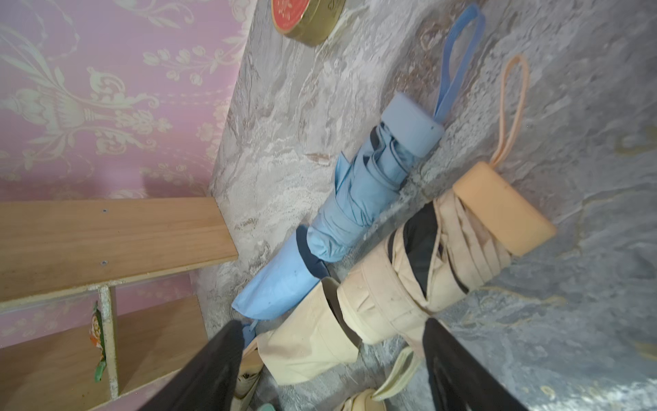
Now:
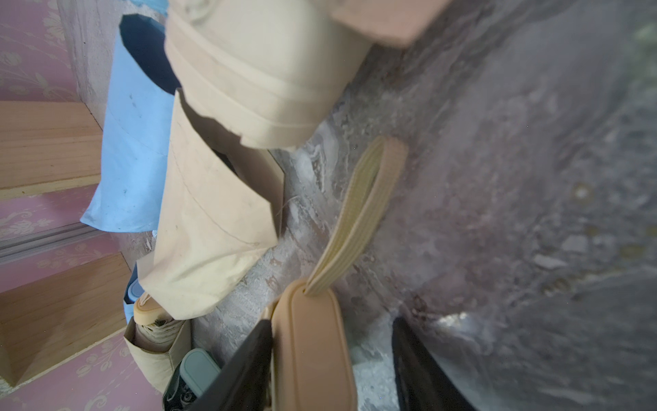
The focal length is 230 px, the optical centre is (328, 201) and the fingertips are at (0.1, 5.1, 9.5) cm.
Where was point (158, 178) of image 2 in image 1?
[290, 301]
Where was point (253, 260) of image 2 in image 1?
[337, 364]
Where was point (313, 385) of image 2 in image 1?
out of view
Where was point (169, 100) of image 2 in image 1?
[313, 279]
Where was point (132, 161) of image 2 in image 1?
[281, 292]
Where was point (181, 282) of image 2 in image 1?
[292, 366]
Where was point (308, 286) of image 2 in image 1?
[375, 397]
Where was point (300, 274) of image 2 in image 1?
[364, 380]
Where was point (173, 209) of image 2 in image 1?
[302, 330]
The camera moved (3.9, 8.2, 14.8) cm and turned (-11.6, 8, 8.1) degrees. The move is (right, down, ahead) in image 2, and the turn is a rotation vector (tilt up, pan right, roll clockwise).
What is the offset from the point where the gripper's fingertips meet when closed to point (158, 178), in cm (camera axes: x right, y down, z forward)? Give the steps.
In image 1: (290, 301)
Lens distortion: small
Corrected for the turn = (290, 301) rotated by (11.6, -8, -8.1) degrees = (271, 258)
Parallax in x = 271 - 158 = 113 px
Pixels from centre = 271 - 328 = -57 px
Depth = (focal length * move right - pixels from centre * move ahead) / parallax = (230 * 3.9 - (-57) * 14.8) / 113 = (897 - (-843.6)) / 113 = 1740.6 / 113 = 15.4 cm
Right of the camera ≈ -11.3 cm
Down from the camera ≈ -1.4 cm
From the fingertips = (right, down, depth) - fingertips = (-11.3, -1.4, 15.4) - (0.1, 5.1, 9.5) = (-11.4, -6.5, 5.9) cm
If I closed now, would that point be between the fingertips? no
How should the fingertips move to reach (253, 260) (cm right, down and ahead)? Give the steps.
In image 1: (337, 364)
Lens distortion: small
Corrected for the turn = (337, 364) rotated by (11.6, -8, -8.1) degrees = (323, 302)
Parallax in x = 323 - 253 = 70 px
Pixels from centre = 323 - 328 = -5 px
Depth = (focal length * move right - pixels from centre * move ahead) / parallax = (230 * 3.9 - (-5) * 14.8) / 70 = (897 - (-74)) / 70 = 971 / 70 = 13.9 cm
Right of the camera ≈ -4.5 cm
Down from the camera ≈ 3.3 cm
From the fingertips = (right, down, depth) - fingertips = (-4.5, 3.3, 13.9) - (0.1, 5.1, 9.5) = (-4.6, -1.8, 4.4) cm
If I closed now, would that point be between the fingertips? no
